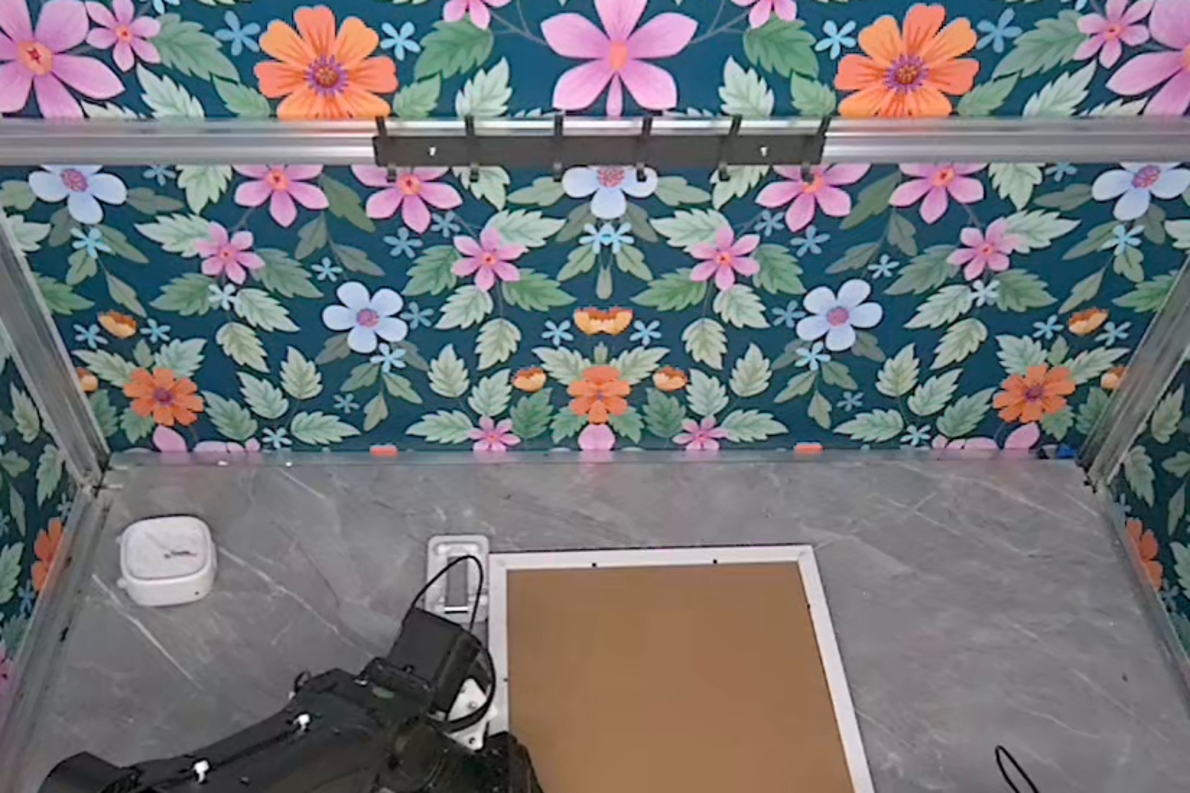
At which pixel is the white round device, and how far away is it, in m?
(162, 559), 1.089 m
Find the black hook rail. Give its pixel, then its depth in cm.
(735, 152), 93.5 cm
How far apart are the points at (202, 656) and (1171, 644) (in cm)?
100.6
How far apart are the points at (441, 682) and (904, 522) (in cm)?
62.8
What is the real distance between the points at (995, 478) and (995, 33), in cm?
49.7
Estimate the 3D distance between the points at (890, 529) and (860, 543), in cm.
4.5
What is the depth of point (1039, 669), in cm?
105.0
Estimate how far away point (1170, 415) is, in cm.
114.4
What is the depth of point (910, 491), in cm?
120.6
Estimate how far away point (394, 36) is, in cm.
88.8
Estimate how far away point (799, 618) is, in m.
1.063
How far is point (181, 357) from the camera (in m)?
1.153
